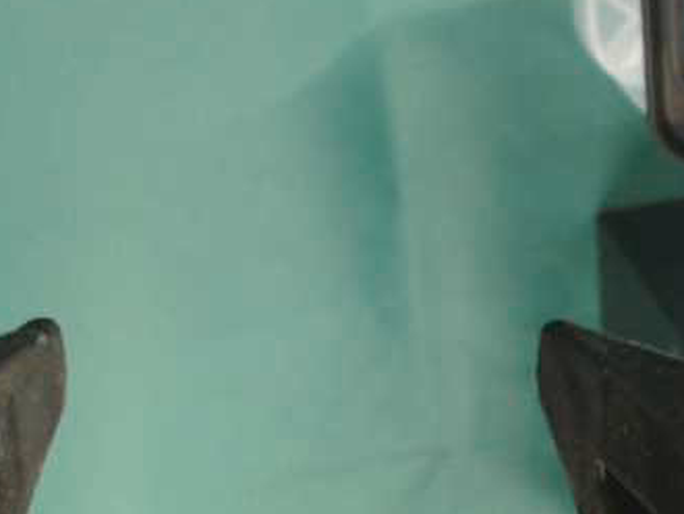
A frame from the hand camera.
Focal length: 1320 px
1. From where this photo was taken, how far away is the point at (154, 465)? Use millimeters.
Approx. 422 mm.
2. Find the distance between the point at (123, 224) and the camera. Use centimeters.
Approx. 38.3 cm.
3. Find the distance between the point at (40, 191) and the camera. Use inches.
Approx. 14.8 in.
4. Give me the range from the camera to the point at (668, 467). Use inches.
Approx. 4.9 in.
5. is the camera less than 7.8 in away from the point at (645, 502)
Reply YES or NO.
YES.
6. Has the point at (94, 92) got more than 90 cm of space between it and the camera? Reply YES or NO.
NO.
